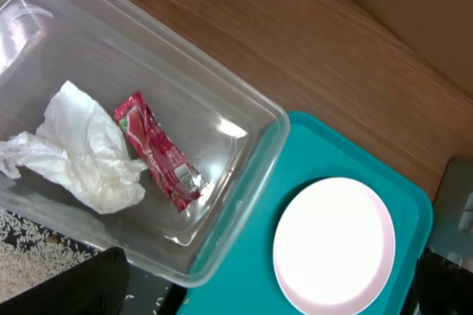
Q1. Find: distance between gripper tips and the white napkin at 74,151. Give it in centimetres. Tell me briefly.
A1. Around 27.2 cm to the white napkin at 74,151.

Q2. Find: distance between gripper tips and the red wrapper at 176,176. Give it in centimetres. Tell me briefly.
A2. Around 24.9 cm to the red wrapper at 176,176.

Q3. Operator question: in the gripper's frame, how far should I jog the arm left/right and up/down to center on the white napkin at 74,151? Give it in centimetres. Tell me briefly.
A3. Move 19.1 cm left and 4.8 cm down.

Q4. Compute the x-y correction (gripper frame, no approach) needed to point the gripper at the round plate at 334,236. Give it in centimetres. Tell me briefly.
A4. Move the gripper 8.4 cm right and 20.9 cm down.

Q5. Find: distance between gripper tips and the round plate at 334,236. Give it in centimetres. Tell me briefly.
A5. Around 34.1 cm to the round plate at 334,236.

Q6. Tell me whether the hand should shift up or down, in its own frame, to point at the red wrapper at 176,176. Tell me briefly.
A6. Go down.

